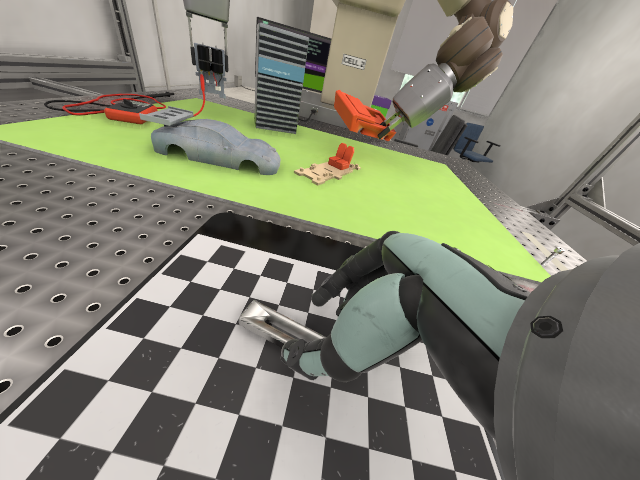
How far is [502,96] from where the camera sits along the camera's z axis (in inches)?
159.48

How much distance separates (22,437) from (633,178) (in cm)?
351.1

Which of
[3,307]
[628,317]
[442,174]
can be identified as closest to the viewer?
[628,317]

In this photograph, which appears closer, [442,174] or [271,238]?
[271,238]

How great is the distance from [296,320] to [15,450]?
143 mm

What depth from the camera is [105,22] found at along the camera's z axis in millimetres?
904

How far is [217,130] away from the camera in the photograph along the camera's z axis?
34.3cm

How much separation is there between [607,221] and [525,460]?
0.86 meters

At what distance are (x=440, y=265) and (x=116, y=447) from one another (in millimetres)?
166

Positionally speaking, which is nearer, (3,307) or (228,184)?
(3,307)

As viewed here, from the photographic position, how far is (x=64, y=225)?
20.9 centimetres

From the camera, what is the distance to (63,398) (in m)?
0.12

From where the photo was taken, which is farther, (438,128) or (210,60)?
(438,128)

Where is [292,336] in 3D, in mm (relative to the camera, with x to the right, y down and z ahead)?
(-20, 72, 166)

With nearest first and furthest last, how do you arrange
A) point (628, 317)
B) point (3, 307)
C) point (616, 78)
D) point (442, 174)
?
point (628, 317) → point (3, 307) → point (442, 174) → point (616, 78)

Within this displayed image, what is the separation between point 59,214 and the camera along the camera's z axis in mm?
218

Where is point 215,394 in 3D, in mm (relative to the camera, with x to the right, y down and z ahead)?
(-61, 89, 130)

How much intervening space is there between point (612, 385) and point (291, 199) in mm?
319

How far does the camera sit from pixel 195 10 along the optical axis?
0.39 meters

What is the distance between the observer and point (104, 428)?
110 mm

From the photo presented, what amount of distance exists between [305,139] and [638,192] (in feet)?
10.09

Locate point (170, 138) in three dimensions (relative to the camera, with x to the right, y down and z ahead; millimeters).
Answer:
(-223, -151, 334)

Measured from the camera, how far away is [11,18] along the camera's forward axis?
669mm
